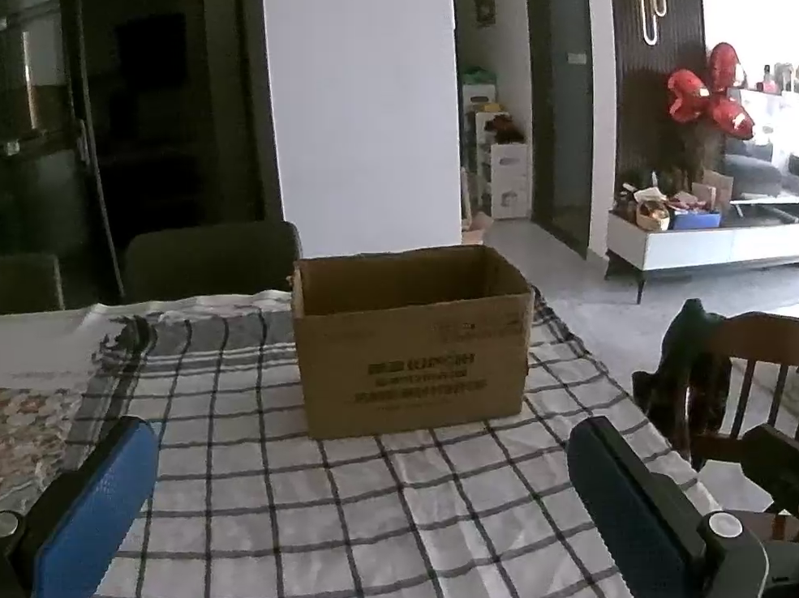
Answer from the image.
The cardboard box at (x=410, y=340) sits 45.6cm from the camera.
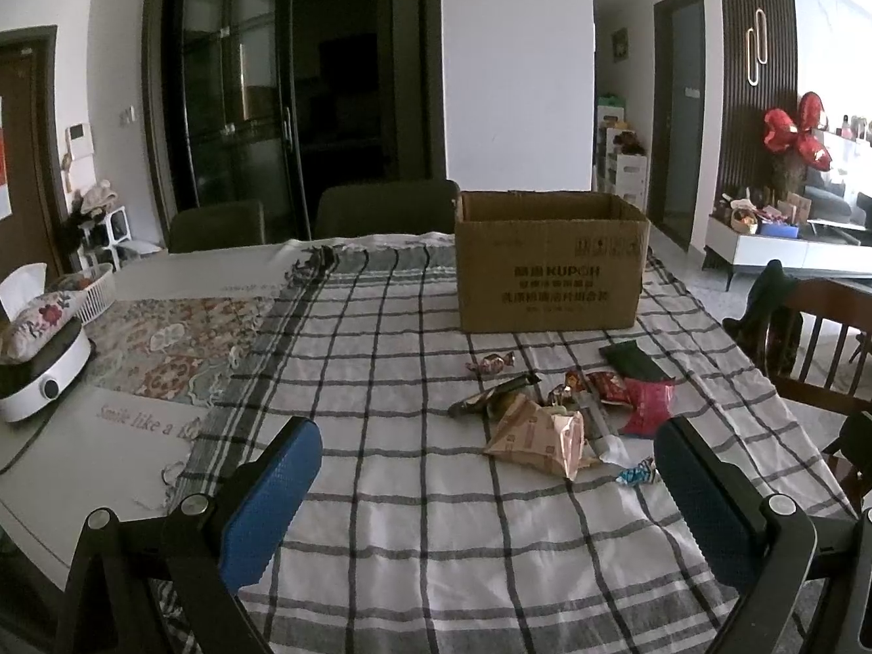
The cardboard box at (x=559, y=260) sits 45.8cm from the camera.
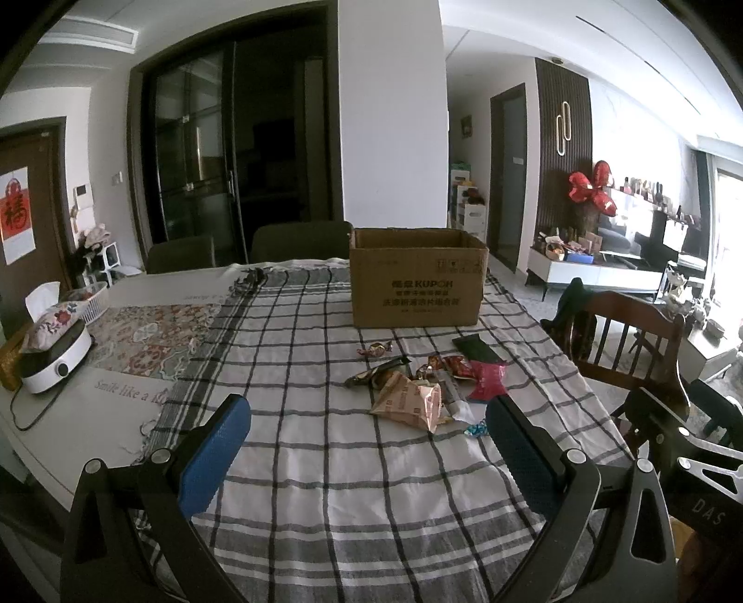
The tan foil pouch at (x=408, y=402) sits 31.2cm from the camera.
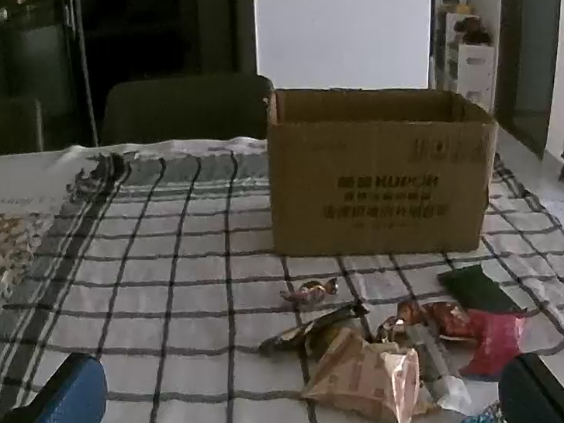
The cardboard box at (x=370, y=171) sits 46.0cm from the camera.
